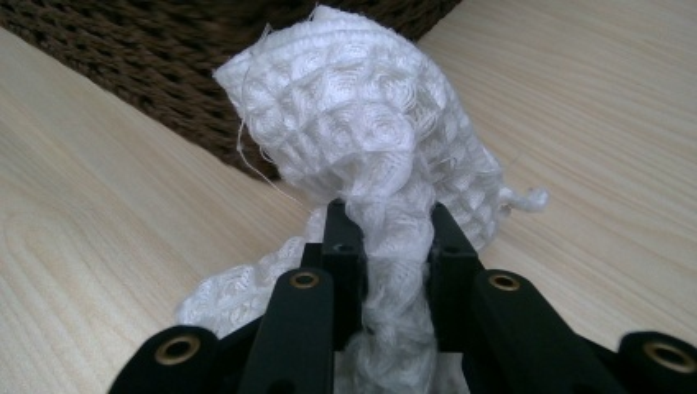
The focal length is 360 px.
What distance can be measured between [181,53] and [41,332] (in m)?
0.120

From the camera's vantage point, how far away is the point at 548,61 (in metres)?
0.245

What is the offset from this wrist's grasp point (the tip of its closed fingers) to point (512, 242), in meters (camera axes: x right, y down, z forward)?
(0.068, 0.015, 0.056)

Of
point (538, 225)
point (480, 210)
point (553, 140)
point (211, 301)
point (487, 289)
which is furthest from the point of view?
point (553, 140)

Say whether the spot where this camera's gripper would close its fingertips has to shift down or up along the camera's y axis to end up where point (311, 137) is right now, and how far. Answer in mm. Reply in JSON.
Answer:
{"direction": "up", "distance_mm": 21}

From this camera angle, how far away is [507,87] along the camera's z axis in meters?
0.228

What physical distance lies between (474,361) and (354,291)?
2.7 cm

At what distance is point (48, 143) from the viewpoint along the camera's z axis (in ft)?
0.609

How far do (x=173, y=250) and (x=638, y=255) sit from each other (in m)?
0.215

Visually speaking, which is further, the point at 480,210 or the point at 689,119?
the point at 689,119

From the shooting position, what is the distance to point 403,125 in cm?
8.3

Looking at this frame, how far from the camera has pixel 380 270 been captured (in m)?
0.079

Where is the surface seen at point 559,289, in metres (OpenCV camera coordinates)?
(0.093, 0.041, 0.156)

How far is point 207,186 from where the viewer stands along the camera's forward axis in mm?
177

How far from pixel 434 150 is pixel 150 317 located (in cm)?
12.8

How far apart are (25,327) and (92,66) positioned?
13.6 centimetres

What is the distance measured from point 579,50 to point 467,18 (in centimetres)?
8.2

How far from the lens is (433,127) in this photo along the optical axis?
0.090 m

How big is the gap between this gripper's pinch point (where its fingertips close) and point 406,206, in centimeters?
3.1

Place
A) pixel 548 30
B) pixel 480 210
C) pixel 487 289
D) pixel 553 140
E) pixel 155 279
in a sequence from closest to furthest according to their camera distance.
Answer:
pixel 487 289 → pixel 480 210 → pixel 155 279 → pixel 553 140 → pixel 548 30

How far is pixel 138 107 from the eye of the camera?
0.199 meters

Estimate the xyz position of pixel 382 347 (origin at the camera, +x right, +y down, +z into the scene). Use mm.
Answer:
(7, 32, 75)

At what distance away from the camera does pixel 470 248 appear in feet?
0.250

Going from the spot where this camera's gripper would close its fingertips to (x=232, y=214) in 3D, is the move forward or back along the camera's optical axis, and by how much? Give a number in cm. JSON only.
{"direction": "forward", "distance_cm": 5.7}

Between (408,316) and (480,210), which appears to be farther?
(480,210)

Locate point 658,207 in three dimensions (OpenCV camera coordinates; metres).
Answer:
(0.160, 0.006, 0.183)

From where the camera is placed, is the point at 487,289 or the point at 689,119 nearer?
the point at 487,289
